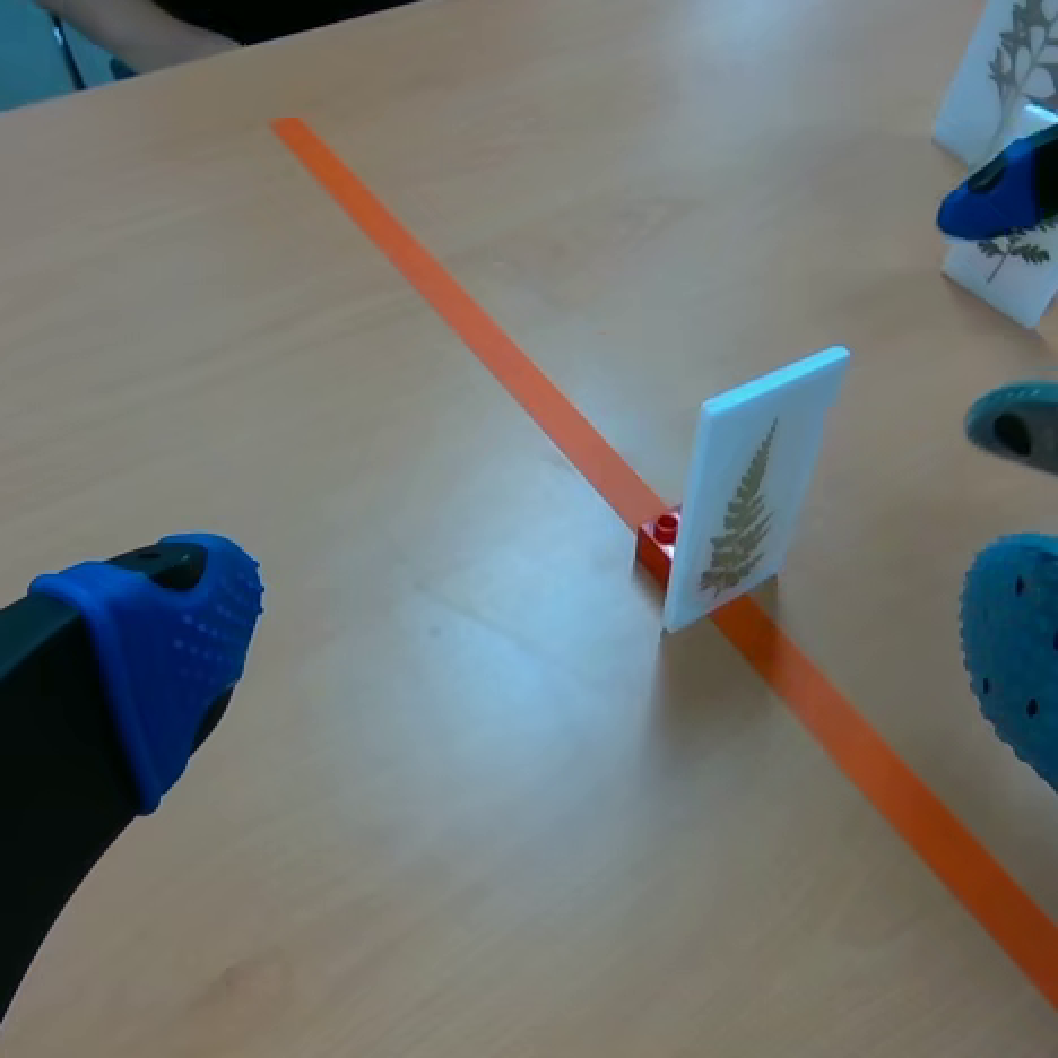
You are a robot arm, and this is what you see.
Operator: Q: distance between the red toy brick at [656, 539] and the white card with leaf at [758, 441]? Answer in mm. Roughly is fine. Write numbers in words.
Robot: Seventy-three millimetres
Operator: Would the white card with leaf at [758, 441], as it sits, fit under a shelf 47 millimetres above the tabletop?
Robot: No
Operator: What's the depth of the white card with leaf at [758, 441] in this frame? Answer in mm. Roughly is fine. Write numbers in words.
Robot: Two hundred seventy-seven millimetres
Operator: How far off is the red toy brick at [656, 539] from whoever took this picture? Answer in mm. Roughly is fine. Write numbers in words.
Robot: Three hundred thirty-nine millimetres
